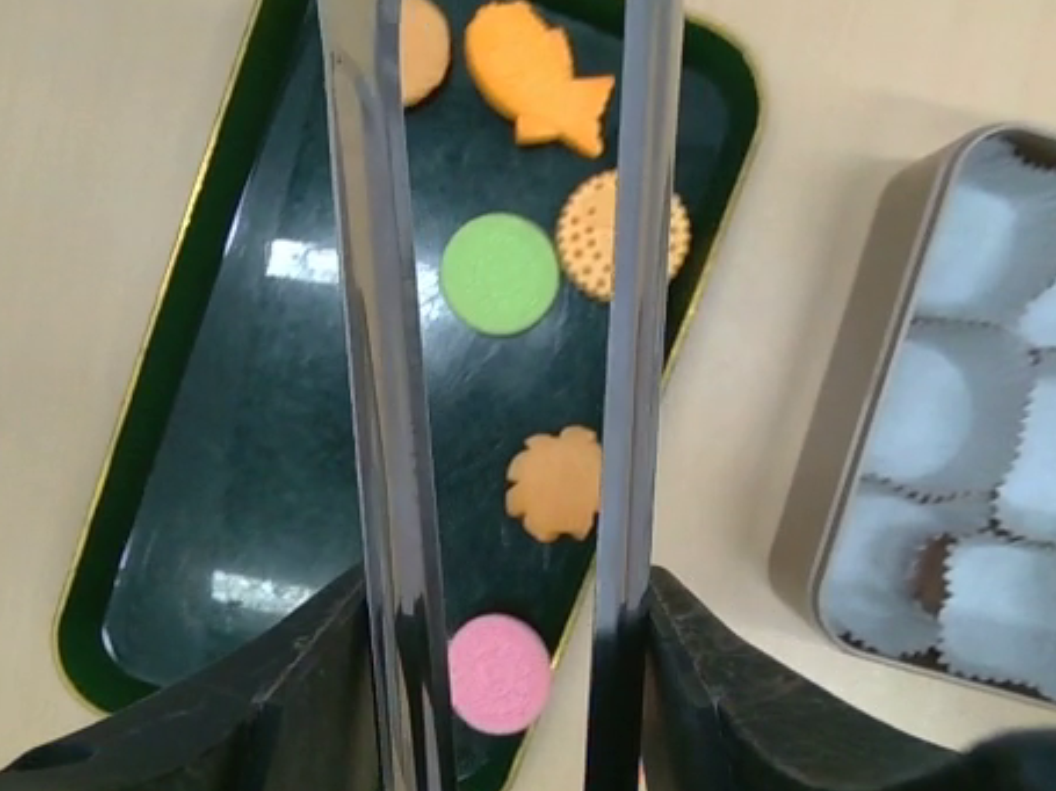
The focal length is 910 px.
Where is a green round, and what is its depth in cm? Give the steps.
Pixel: (497, 274)
Edges: (458, 316), (544, 230)
Apparent size = √((544 − 458)² + (316 − 230)²) = 122 px
True size ≈ 4.4 cm
Depth = focal length × true size / apparent size = 910 × 4.4 / 122 = 32.8 cm
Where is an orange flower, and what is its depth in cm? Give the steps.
Pixel: (555, 483)
Edges: (553, 434), (553, 541)
Apparent size = 541 − 434 = 107 px
True size ≈ 3.9 cm
Depth = focal length × true size / apparent size = 910 × 3.9 / 107 = 33.2 cm
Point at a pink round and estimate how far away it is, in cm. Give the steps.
Pixel: (500, 678)
Edges: (500, 613), (500, 736)
Apparent size = 736 − 613 = 123 px
True size ≈ 4.5 cm
Depth = focal length × true size / apparent size = 910 × 4.5 / 123 = 33.3 cm
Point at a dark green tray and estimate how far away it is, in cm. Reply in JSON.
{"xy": [217, 492], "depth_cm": 34.9}
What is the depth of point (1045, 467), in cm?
34.6
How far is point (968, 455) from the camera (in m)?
0.327
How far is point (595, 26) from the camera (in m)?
0.330
